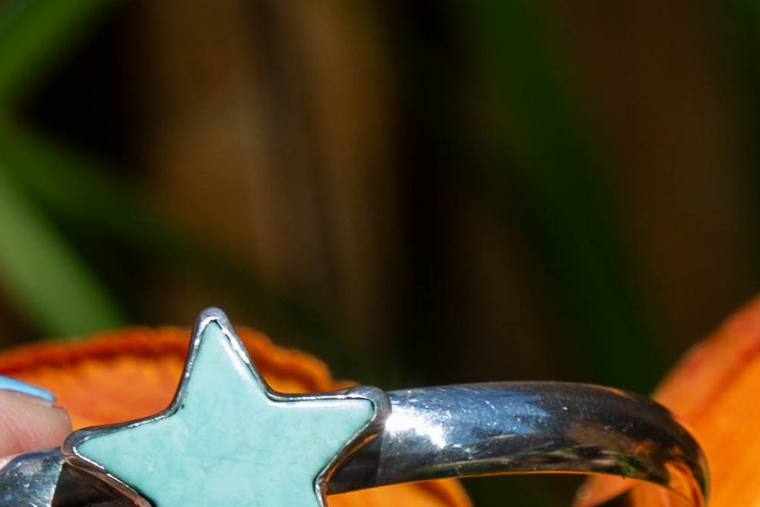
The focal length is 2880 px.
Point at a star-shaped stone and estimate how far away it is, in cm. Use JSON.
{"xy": [232, 472], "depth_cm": 20.1}
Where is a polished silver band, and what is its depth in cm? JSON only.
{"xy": [436, 452], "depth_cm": 20.1}
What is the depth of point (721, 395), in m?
0.239
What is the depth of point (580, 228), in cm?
29.0
